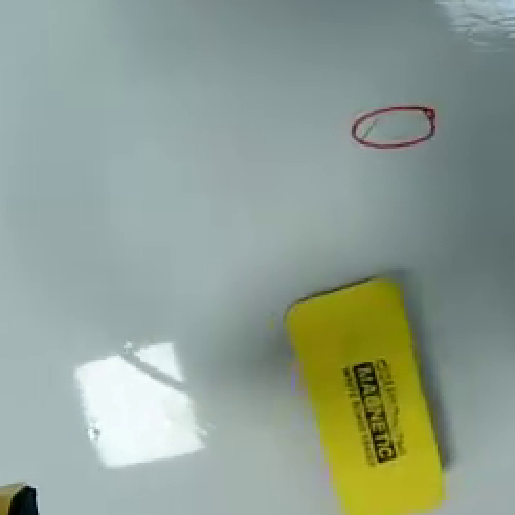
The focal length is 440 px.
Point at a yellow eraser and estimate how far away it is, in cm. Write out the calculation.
Position in the image: (350, 336)
Endpoints: (317, 419), (422, 389)
Span in the image = √((422 - 317)² + (419 - 389)²) = 109 px
Actual span ≈ 4.7 cm
Depth = focal length · actual span / span in the image = 440 · 4.7 / 109 = 19.0 cm
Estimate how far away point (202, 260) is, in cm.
20.8
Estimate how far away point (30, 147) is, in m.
0.209
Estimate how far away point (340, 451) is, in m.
0.181
